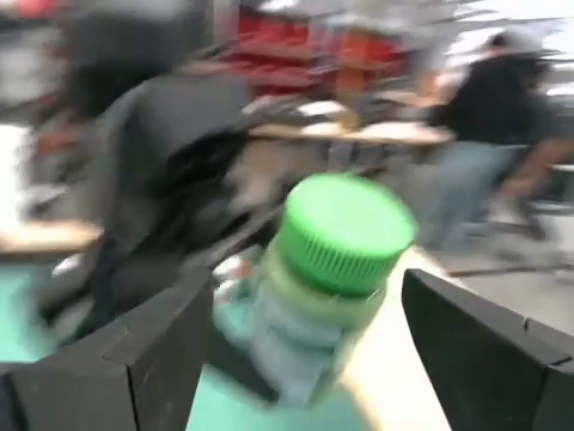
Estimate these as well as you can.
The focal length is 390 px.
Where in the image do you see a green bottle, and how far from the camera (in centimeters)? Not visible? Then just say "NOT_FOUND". [330, 281], 12 cm
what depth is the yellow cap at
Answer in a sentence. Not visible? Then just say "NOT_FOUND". NOT_FOUND
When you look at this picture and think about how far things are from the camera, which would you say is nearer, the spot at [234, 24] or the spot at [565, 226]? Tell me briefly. Going with the spot at [565, 226].
